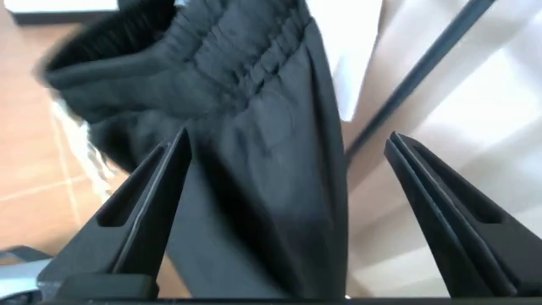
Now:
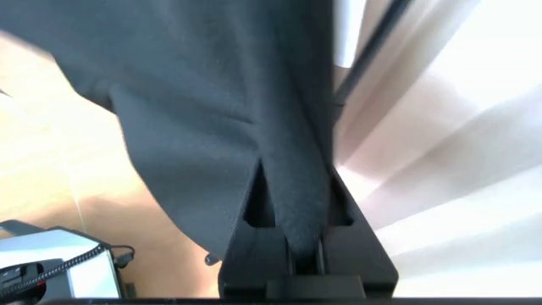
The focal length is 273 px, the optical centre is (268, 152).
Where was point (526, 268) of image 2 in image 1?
out of view
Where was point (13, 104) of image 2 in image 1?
[26, 129]
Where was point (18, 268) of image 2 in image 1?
[23, 296]
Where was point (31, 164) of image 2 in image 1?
[37, 189]
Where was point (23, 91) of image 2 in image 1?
[36, 117]
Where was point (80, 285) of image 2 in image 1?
out of view
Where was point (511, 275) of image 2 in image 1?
out of view
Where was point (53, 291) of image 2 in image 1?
out of view
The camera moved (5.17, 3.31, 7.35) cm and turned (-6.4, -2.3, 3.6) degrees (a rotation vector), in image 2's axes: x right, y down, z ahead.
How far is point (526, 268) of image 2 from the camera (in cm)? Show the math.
Match in image 1: out of view, so can't triangulate
Depth ≈ 51.8 cm
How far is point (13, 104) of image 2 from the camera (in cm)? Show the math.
Match in image 1: (26, 129)
Lens distortion: small
With the camera's turn undone = (26, 129) rotated by (6.4, 2.3, -3.6) degrees = (40, 114)
Shift in x = 40 − 13 = 27 px
Pixels from centre = 40 − 268 = -228 px
Depth = (focal length × move right − pixels from centre × move ahead) / shift = (273 × 5.17 − (-228) × 7.35) / 27 = (1411.41 − (-1675.8)) / 27 = 3087.21 / 27 = 114.3 cm
